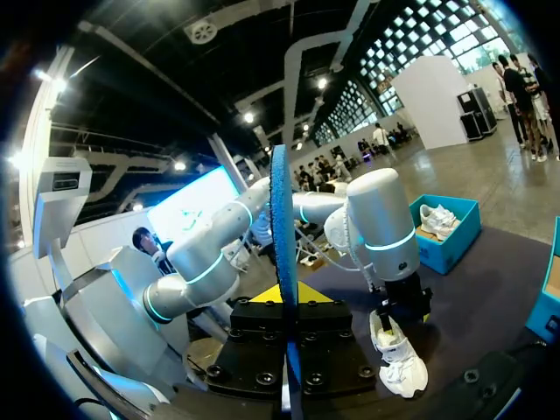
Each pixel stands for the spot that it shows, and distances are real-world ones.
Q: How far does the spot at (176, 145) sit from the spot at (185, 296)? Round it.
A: 6.5 m.
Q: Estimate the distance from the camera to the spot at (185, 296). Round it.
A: 0.4 m.
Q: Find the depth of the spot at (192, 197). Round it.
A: 1.8 m.
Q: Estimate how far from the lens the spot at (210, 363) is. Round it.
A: 1.5 m.
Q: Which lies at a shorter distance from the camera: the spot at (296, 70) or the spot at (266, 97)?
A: The spot at (296, 70).
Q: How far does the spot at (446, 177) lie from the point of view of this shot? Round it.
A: 2.5 m.
